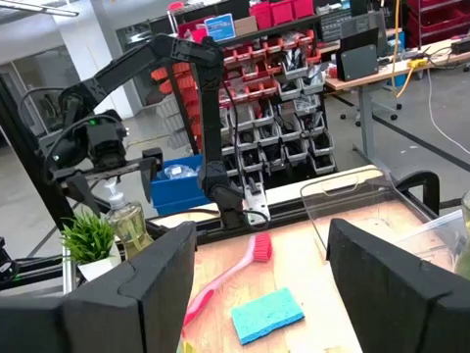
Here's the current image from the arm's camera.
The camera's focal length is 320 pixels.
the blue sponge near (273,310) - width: 5.5cm
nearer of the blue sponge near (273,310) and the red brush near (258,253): the blue sponge
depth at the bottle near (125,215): 53.0cm
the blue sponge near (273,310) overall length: 10.2cm
